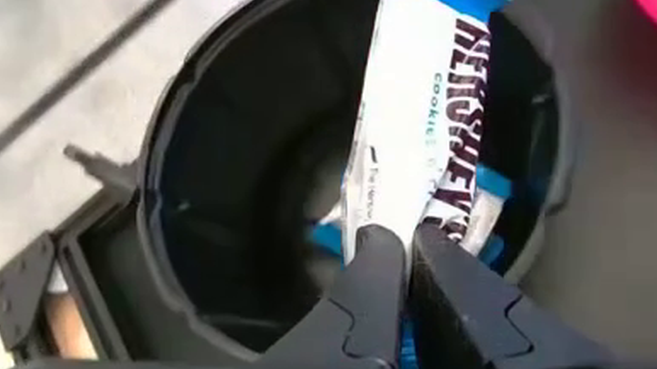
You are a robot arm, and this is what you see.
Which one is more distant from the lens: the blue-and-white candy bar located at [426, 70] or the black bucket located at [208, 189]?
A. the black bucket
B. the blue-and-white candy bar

A. the black bucket

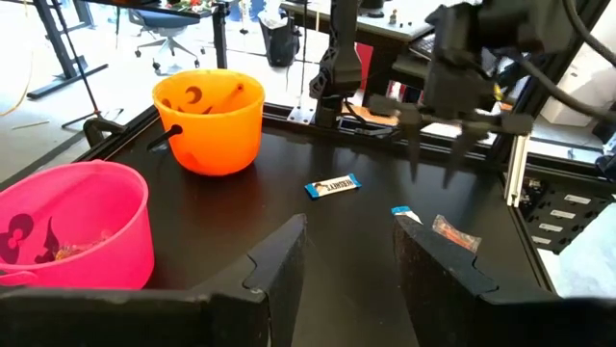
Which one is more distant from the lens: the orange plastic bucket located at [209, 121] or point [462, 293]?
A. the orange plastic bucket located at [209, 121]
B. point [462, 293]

A. the orange plastic bucket located at [209, 121]

